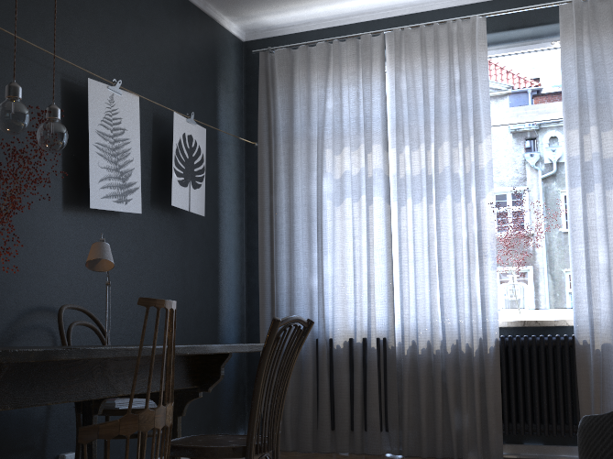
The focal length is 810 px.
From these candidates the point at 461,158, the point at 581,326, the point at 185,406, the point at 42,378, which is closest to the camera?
the point at 42,378

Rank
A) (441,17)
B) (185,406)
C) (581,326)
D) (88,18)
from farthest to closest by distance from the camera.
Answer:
(441,17) → (581,326) → (88,18) → (185,406)

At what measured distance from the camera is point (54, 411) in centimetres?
380

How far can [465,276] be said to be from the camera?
5.07 metres

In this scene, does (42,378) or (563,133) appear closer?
(42,378)

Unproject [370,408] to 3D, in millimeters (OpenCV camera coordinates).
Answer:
(408, 1138, 5165)

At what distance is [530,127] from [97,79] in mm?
2834

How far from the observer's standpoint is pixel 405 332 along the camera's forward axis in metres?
5.13

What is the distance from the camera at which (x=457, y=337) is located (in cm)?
506

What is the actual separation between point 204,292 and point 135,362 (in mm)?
2567

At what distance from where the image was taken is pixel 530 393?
4.88 meters

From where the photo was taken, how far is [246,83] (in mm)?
6010

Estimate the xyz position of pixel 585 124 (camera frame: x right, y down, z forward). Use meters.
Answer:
(1.67, -0.63, 4.88)

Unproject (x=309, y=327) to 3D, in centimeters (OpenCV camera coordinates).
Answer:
(1, 34, 283)

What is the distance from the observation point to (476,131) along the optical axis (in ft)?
16.8

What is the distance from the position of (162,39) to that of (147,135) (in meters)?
0.65

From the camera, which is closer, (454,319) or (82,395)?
(82,395)

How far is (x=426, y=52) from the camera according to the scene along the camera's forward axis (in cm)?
534

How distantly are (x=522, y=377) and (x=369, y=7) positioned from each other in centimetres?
266

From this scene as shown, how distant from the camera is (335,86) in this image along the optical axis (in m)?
5.54

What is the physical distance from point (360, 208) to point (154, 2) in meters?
1.85

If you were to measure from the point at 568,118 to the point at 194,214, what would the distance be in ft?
7.83

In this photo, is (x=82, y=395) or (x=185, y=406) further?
(x=185, y=406)
